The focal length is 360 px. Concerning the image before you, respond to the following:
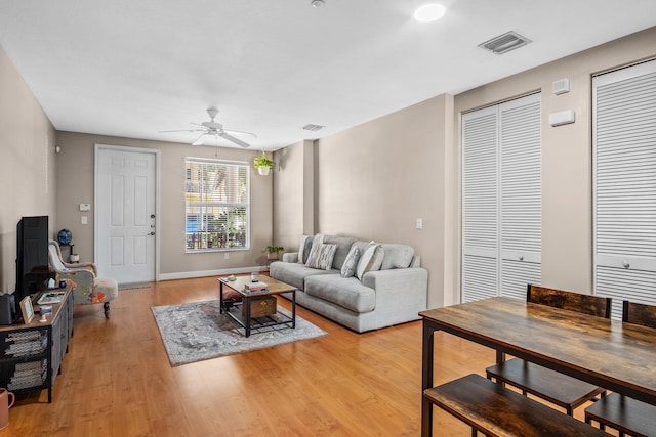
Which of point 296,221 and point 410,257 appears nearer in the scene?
point 410,257

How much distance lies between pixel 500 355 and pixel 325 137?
4.86m

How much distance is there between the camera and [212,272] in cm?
700

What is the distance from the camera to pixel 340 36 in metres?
2.66

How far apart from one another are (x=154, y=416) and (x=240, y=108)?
3467 millimetres

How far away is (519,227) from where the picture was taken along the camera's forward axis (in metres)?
3.48

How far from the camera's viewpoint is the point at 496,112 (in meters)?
3.69

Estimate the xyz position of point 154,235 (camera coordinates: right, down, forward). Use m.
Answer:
(-3.13, 0.31, 6.44)

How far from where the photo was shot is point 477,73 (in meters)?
3.39

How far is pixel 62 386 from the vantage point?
102 inches

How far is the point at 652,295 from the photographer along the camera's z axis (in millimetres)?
2598

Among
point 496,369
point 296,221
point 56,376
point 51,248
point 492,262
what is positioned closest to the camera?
point 496,369

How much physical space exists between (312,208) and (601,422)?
17.5ft

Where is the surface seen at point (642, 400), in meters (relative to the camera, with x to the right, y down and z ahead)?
(0.91, 0.53, 1.04)

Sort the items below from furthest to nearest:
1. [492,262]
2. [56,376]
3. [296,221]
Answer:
[296,221] → [492,262] → [56,376]

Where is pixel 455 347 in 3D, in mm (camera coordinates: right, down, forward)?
(1195, 1209, 3344)

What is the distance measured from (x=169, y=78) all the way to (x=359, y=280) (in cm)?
294

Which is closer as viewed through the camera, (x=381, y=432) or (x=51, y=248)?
(x=381, y=432)

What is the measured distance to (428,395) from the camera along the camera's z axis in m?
1.58

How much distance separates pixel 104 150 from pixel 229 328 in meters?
4.19

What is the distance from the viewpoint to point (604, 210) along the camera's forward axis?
286cm

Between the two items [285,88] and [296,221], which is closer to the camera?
[285,88]

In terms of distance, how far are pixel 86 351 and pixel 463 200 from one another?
4.04 meters
